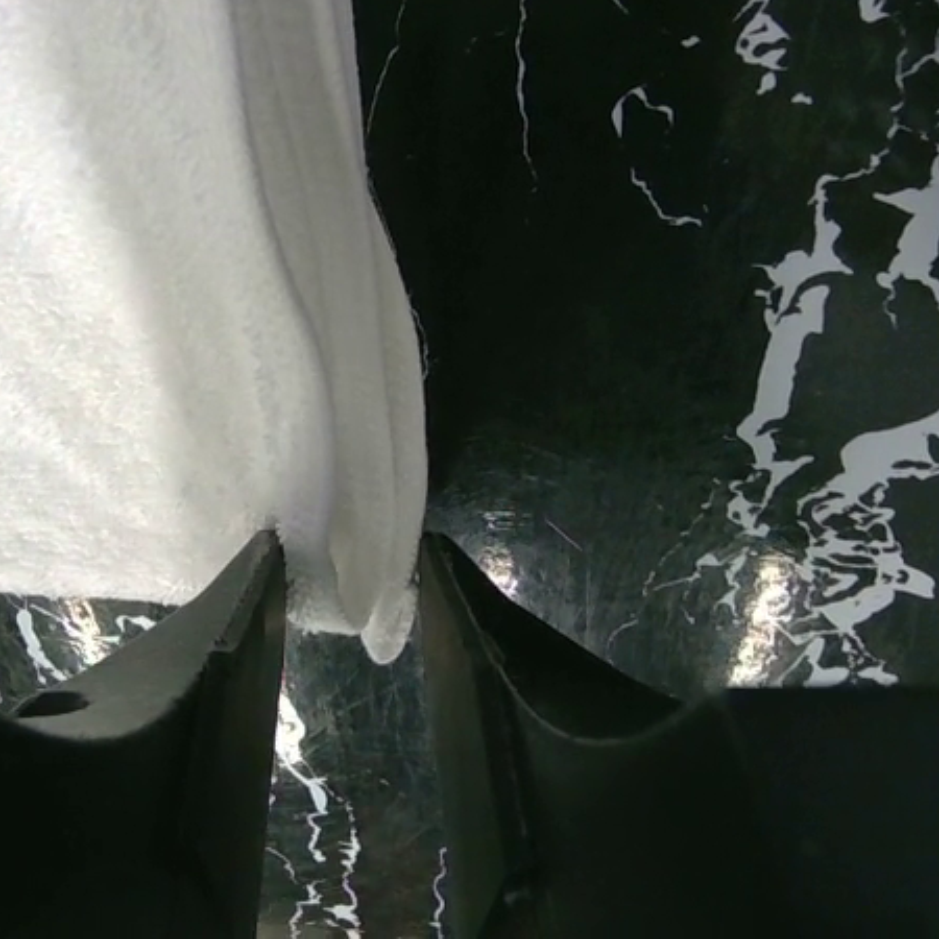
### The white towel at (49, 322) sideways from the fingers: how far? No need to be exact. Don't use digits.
Five centimetres left.

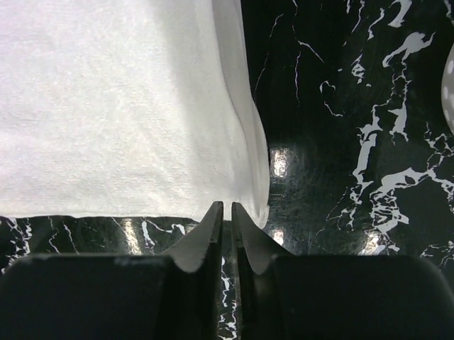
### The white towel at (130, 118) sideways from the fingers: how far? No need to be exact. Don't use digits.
Six centimetres left.

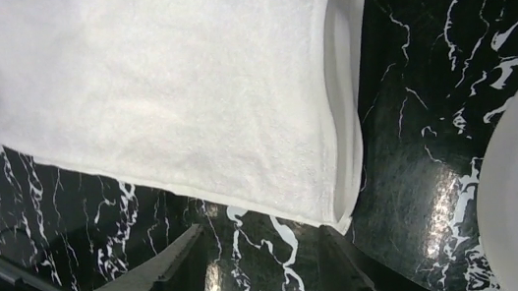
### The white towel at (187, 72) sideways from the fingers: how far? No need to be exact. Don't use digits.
Five centimetres left.

